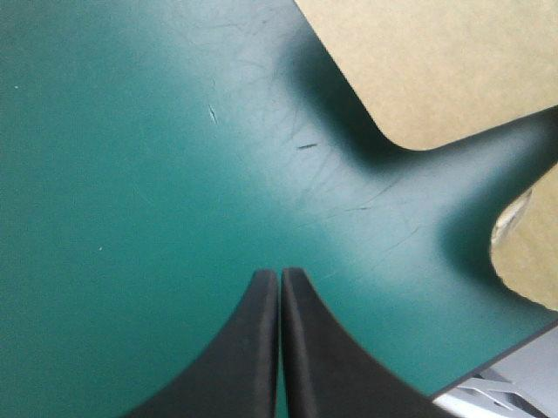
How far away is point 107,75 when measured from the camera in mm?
223

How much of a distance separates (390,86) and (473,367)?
0.135 m

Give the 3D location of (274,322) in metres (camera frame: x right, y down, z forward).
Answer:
(0.000, 0.028, 0.091)

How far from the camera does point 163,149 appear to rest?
21.7 cm

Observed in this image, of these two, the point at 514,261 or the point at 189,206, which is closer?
the point at 514,261

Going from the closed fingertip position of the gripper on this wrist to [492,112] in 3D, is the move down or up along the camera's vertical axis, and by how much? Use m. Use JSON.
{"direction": "up", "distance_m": 0.057}

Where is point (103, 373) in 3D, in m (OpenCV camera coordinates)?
(-0.084, 0.090, 0.211)

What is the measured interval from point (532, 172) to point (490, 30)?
84 mm

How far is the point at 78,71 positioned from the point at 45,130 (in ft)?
0.113

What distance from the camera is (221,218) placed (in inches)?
8.33

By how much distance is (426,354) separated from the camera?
198mm

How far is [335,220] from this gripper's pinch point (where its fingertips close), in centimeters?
9.2

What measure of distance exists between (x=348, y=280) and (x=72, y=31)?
18.9cm

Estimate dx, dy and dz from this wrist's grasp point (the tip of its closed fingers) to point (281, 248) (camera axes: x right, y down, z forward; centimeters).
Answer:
(0.1, -0.2, 8.7)

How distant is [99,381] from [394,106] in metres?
0.187

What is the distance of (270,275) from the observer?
0.111 meters

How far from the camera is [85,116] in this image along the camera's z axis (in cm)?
22.2

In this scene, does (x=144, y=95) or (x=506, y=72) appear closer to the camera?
(x=506, y=72)

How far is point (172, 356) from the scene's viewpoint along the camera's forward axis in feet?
0.684

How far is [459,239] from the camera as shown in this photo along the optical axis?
0.200m

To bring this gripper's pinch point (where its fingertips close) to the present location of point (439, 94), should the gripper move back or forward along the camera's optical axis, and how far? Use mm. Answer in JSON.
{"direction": "forward", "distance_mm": 27}

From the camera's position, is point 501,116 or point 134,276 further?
point 134,276

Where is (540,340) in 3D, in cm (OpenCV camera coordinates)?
(11.7, 6.8, 19.3)

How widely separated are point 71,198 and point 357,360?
189mm

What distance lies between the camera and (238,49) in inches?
8.55
